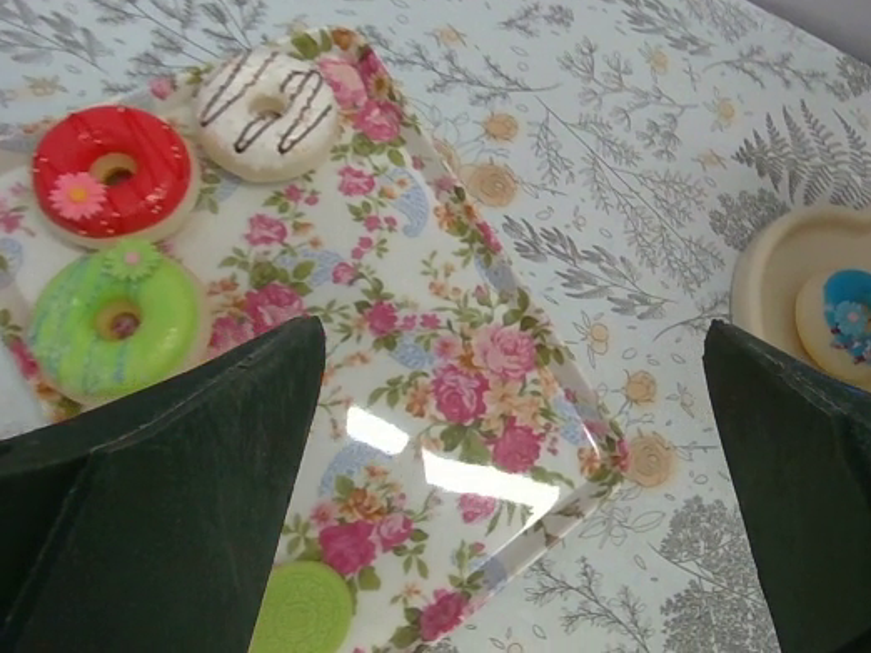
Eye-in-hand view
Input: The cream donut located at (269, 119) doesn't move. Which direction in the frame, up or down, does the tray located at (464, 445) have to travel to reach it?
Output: Up
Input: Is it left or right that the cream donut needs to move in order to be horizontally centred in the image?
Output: Right
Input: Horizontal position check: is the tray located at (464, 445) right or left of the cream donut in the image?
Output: Right
